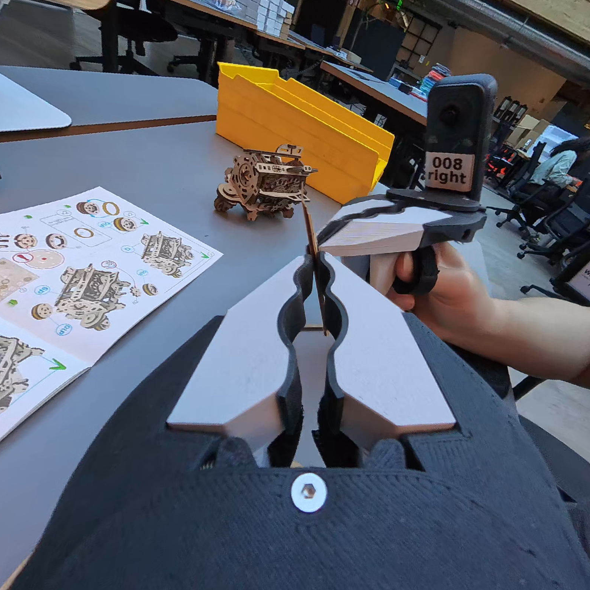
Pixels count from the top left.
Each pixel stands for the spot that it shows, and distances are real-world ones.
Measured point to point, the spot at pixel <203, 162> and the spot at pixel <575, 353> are 52 cm apart.
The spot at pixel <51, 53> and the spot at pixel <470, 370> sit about 344 cm from each other.
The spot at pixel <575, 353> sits 31 cm from the camera.
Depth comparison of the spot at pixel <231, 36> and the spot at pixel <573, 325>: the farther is the spot at pixel <231, 36>.
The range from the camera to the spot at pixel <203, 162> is 43 cm.
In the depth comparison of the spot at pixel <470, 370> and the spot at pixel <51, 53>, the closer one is the spot at pixel <470, 370>.
